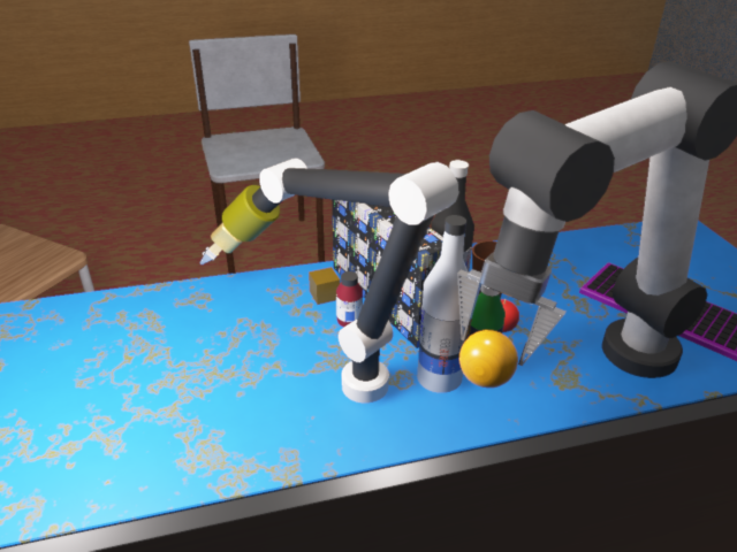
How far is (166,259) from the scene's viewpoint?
2741 millimetres

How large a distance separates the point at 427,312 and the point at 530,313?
33.4 cm

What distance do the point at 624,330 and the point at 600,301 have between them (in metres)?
0.16

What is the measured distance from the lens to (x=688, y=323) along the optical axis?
102.6cm

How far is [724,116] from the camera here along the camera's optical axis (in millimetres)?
778

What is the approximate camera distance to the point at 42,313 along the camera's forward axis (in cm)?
119.2

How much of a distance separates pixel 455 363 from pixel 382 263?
9.92 inches

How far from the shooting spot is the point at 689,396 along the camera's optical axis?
1029 millimetres

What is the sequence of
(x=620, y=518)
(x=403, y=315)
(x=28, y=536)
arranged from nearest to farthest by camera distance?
1. (x=620, y=518)
2. (x=28, y=536)
3. (x=403, y=315)

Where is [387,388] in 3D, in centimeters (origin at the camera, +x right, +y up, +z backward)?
(3.1, -18.1, -102.2)

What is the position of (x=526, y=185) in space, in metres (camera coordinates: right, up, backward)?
(0.182, 0.104, -0.725)

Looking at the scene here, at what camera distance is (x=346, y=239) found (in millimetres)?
1233

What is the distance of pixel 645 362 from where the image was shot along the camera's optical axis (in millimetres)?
1046

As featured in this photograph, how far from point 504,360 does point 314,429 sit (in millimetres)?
314

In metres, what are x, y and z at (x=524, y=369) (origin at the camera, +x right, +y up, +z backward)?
(0.267, -0.161, -1.078)

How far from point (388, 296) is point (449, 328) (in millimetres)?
135

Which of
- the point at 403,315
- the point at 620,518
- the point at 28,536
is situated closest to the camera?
the point at 620,518

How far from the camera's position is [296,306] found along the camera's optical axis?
121.8 centimetres

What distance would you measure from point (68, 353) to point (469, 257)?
0.71 metres

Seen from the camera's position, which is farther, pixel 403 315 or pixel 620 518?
pixel 403 315

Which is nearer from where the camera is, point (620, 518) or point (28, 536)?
point (620, 518)

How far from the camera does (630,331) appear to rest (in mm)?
1068
